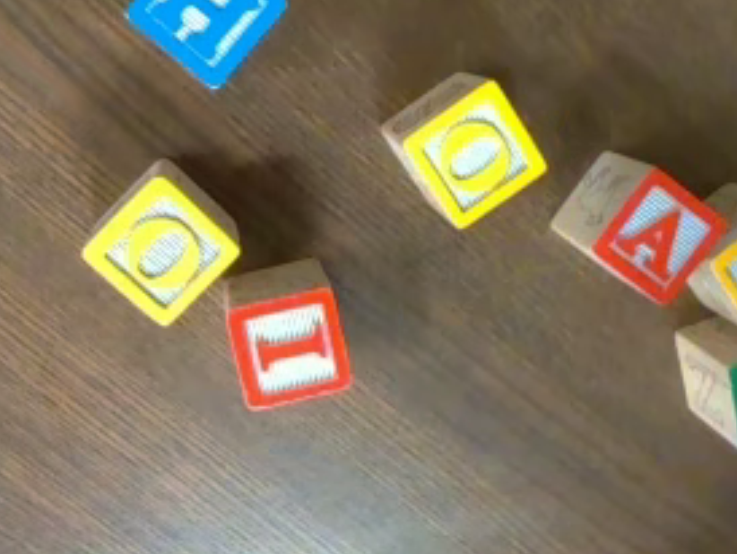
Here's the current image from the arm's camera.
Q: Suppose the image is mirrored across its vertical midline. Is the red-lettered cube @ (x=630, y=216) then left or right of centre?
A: Left.
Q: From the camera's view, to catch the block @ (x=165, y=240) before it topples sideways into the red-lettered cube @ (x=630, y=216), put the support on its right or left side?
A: Right.
